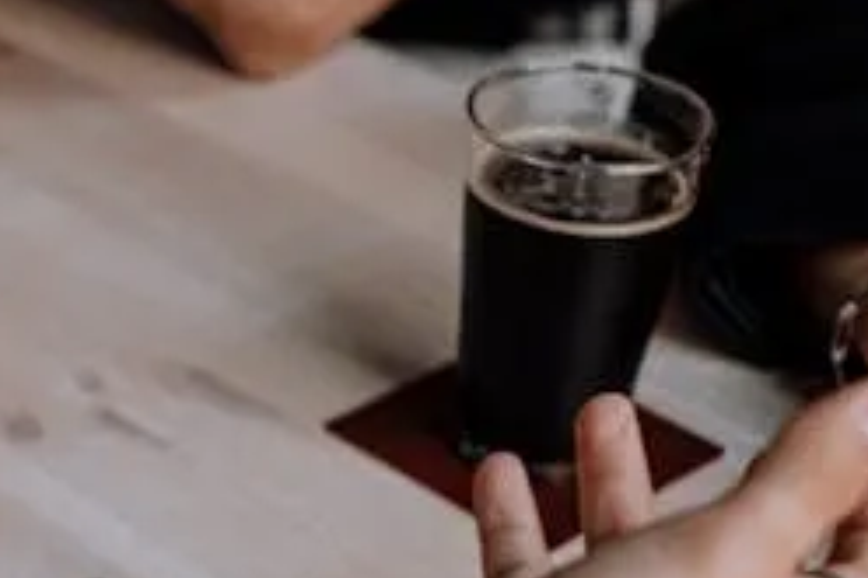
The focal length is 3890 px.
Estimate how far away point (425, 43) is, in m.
1.472
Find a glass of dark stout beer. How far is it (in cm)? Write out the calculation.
Position in the image: (568, 243)
Endpoints: (516, 453), (614, 68)
Size in pixels = sqrt((614 - 516)^2 + (453 - 68)^2) = 397 px
Physical size ≈ 11.8 cm
Depth = focal length * physical size / size in pixels = 3890 * 11.8 / 397 = 115.6 cm
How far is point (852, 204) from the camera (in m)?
1.190
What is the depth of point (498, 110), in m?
1.186
